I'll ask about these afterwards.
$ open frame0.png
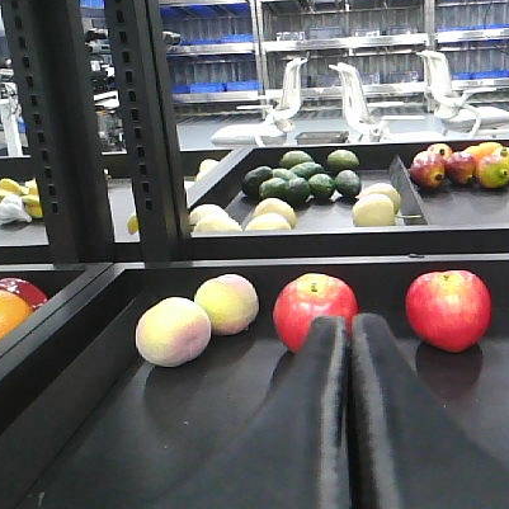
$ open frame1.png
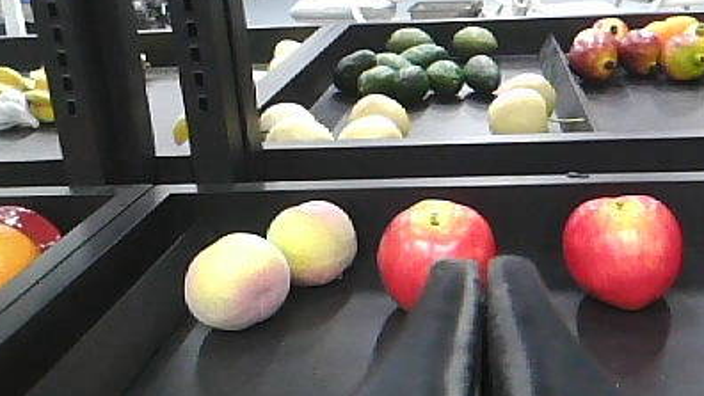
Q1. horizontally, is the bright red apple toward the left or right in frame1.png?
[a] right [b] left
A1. a

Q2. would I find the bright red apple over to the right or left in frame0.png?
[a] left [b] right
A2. b

